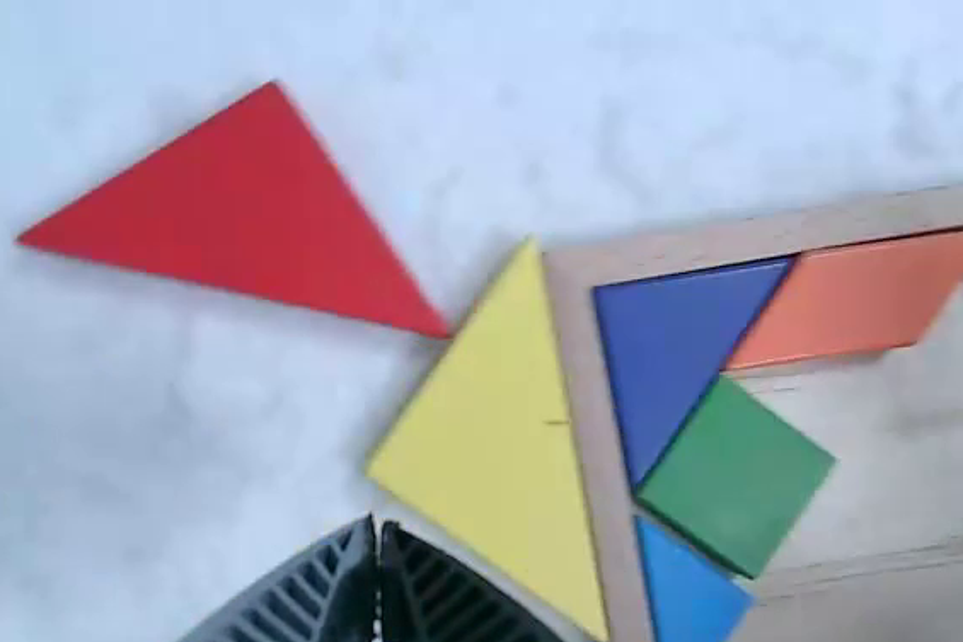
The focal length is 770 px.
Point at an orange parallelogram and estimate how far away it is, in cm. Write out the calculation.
Position in the image: (863, 297)
Endpoints: (837, 246), (853, 354)
Size in the image = √((853 - 837)² + (354 - 246)²) = 109 px
Physical size ≈ 2.6 cm
Distance = focal length · physical size / size in the image = 770 · 2.6 / 109 = 18.4 cm
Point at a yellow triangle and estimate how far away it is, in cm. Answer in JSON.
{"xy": [503, 452], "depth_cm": 17.5}
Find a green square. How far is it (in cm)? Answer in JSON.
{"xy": [737, 474], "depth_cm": 18.1}
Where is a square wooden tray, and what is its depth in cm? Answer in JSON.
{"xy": [575, 326], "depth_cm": 17.9}
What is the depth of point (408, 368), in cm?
18.0
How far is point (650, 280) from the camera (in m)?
0.180
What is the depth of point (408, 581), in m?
0.111
